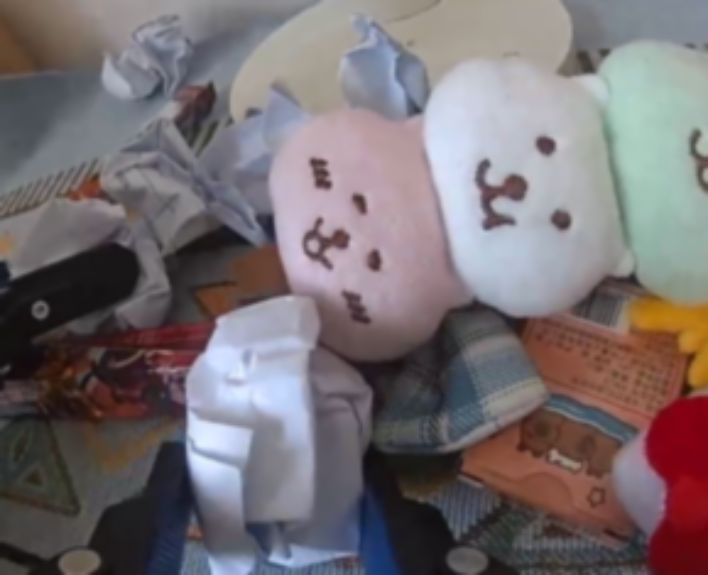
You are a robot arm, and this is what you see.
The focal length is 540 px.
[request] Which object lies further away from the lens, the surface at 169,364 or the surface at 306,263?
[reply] surface at 169,364
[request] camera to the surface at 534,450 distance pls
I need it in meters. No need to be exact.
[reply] 0.10
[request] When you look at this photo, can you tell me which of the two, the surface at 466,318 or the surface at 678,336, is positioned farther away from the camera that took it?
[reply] surface at 466,318
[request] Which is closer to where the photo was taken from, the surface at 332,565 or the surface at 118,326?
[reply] surface at 332,565
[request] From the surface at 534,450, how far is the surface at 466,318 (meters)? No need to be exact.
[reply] 0.03
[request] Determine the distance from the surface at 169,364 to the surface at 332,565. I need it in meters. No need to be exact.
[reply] 0.07
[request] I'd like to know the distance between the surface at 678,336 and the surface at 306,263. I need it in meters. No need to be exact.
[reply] 0.08
